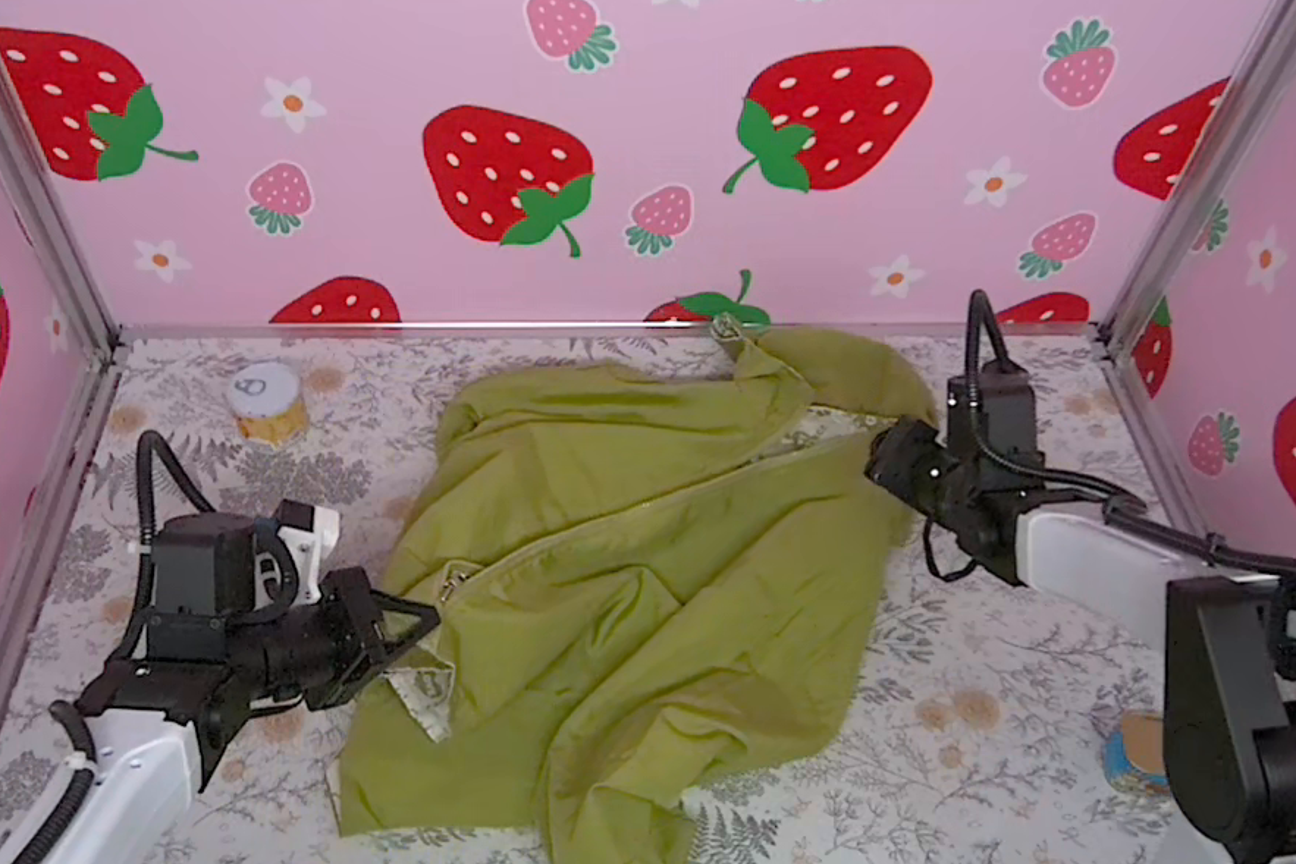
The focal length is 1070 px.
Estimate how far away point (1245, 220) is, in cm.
106.8
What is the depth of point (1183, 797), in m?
0.539
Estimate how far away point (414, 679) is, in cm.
91.9
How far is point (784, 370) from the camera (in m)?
1.109
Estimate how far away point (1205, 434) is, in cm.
113.0
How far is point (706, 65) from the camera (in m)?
1.024
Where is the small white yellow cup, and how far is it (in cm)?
(266, 404), 110.8 cm
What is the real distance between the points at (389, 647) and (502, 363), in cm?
50.6
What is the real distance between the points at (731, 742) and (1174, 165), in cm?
77.0
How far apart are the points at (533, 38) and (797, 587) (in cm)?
56.9
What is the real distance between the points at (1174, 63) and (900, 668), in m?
0.636
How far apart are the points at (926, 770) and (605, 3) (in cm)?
73.6
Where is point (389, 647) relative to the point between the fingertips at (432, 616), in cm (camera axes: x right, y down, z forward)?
-2.4, 1.2, -5.9
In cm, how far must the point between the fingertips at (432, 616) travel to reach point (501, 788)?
16.7
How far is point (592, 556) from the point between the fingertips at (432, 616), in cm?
20.7
